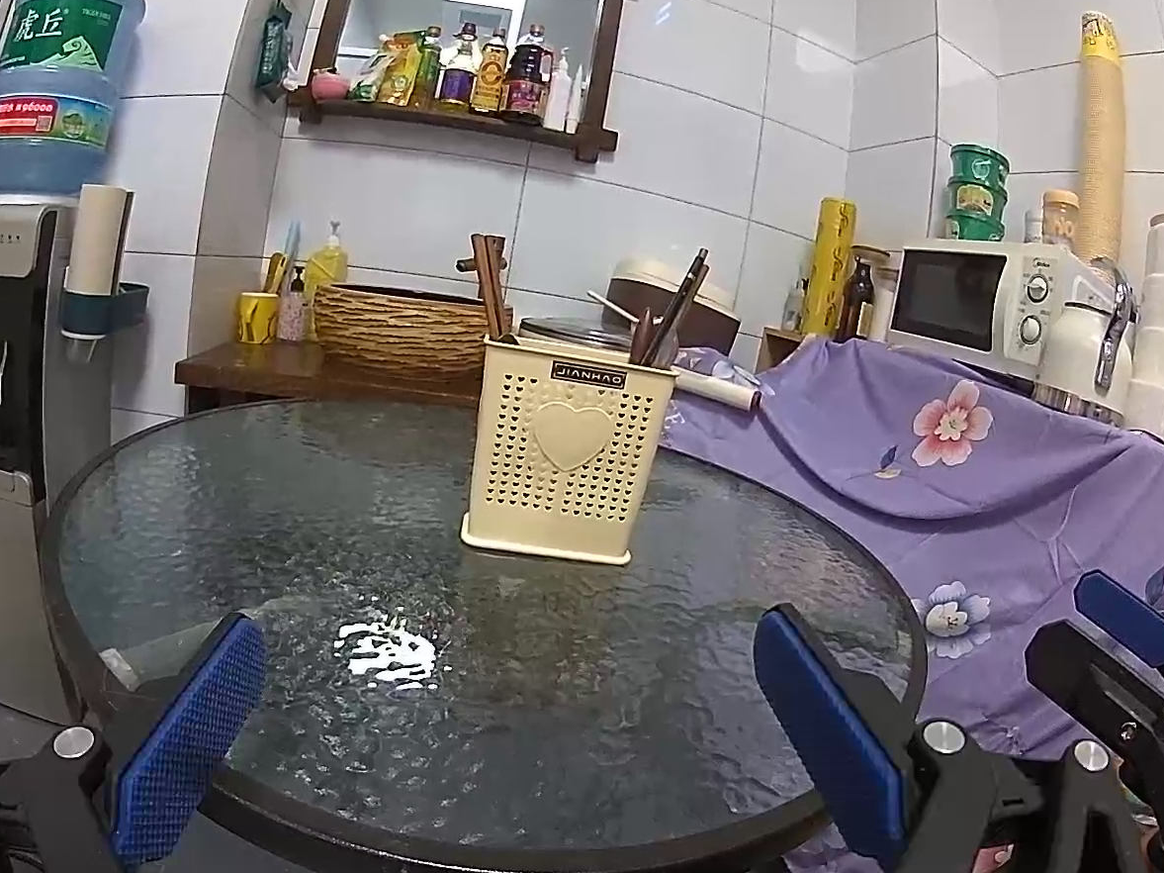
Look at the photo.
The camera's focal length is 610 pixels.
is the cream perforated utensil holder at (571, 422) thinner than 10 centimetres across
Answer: No
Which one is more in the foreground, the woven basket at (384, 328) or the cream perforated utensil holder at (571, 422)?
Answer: The cream perforated utensil holder
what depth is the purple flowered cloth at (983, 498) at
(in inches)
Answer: Around 26.5 inches
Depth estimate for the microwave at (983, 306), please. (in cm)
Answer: Around 85.0 centimetres
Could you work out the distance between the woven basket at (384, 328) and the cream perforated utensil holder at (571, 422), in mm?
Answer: Around 634 millimetres
